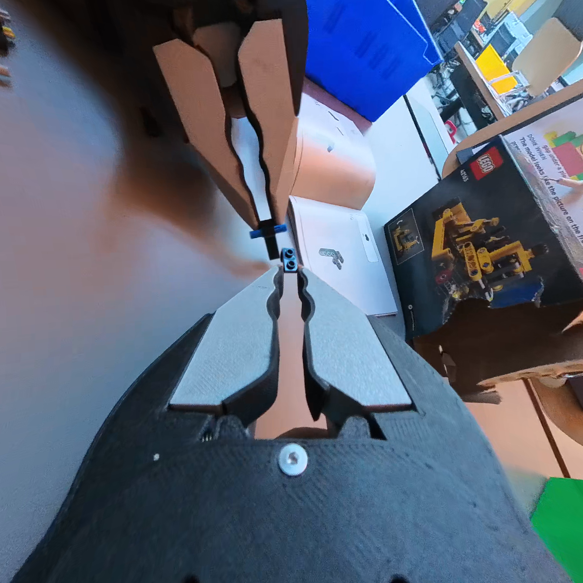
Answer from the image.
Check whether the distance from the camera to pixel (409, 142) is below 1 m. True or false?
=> True.
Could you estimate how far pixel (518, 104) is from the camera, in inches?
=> Roughly 62.8 in.
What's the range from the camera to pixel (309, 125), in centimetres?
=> Roughly 21.3 cm.
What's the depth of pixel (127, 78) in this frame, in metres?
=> Roughly 0.180 m.
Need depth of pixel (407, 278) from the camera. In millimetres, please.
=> Roughly 250 mm.
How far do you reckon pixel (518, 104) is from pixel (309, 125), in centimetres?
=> Roughly 228.2 cm.
